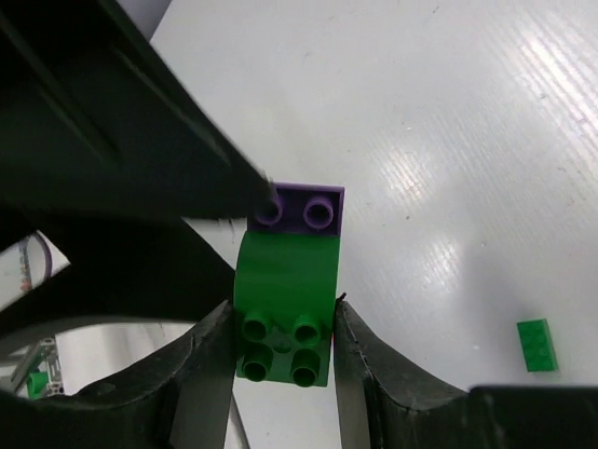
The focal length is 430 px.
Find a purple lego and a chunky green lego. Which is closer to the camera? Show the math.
Purple lego: pixel (299, 209), depth ≈ 13.7 cm
Chunky green lego: pixel (534, 334), depth ≈ 26.5 cm
Compare the depths: 13.7 < 26.5
Closer: purple lego
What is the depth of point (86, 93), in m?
0.099
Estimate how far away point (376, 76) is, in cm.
36.4
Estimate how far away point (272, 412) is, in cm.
43.4
